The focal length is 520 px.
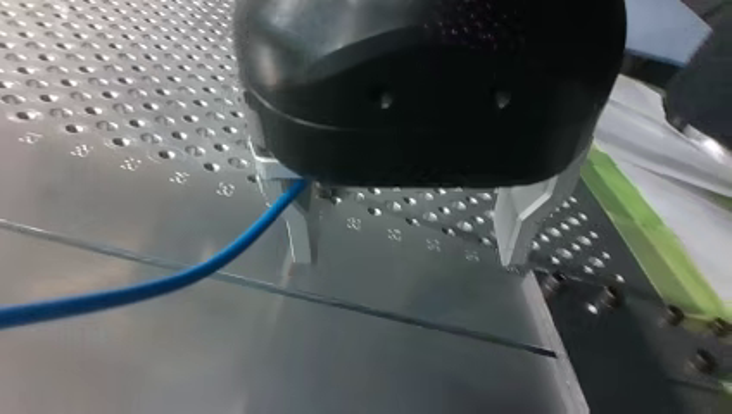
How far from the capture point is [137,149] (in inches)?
9.20

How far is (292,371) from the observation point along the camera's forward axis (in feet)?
0.544

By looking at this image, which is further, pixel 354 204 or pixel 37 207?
pixel 354 204

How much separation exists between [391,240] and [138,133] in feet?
0.417

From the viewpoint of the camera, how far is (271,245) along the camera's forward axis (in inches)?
8.35

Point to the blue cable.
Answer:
[173, 280]

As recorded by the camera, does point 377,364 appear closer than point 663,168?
Yes

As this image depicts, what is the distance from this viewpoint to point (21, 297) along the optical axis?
155mm

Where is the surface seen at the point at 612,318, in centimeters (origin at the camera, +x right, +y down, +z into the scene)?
(11.2, 4.4, 24.5)

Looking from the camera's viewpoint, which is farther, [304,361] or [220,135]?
[220,135]

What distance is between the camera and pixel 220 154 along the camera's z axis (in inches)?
9.98

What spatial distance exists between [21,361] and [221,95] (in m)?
0.198

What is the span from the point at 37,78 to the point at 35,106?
1.12 inches

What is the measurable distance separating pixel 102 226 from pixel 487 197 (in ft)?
0.679

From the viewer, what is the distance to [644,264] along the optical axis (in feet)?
1.014

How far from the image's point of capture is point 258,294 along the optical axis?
0.615 ft

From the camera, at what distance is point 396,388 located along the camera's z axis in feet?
0.571

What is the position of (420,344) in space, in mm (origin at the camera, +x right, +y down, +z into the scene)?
(18, 45, 195)
